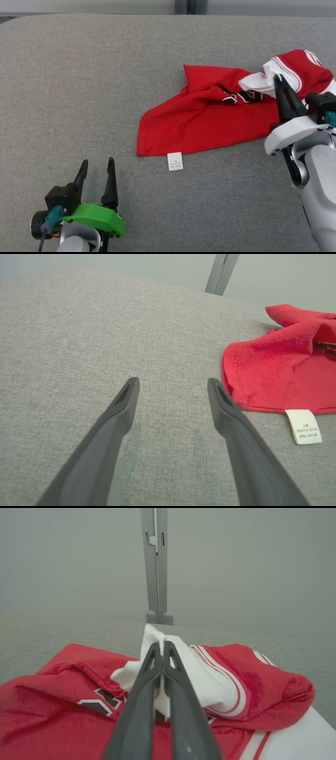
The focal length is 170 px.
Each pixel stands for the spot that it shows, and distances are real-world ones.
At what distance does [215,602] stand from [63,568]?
580 millimetres

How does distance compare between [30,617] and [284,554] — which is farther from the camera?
[284,554]

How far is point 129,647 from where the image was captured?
0.276 meters

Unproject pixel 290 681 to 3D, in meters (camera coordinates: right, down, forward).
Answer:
(0.110, 0.044, 0.162)

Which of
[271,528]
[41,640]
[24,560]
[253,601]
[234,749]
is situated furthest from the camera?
[24,560]

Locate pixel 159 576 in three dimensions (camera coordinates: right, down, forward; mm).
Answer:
(-28, -192, 582)

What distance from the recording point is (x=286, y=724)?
0.517 ft

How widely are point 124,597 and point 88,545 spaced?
0.212 meters

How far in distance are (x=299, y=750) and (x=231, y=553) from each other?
1.577 ft

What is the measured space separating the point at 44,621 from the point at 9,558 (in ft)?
1.854

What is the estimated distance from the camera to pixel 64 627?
0.334 metres

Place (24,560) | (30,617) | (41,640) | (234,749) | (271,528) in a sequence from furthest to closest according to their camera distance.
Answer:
(24,560) → (271,528) → (30,617) → (41,640) → (234,749)

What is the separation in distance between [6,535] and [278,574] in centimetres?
96.1

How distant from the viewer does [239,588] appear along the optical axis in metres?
0.550

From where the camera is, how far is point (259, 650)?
28.6 cm

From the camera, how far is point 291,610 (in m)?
0.553

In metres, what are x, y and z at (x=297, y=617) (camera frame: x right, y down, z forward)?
(0.405, -0.052, 0.561)

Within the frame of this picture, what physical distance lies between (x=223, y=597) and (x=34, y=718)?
1.838ft

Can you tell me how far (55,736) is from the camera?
0.156 meters

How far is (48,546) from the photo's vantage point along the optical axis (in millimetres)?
590

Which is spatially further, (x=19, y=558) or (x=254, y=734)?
(x=19, y=558)

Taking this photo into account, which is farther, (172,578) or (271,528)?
(172,578)

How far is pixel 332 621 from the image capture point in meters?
0.543
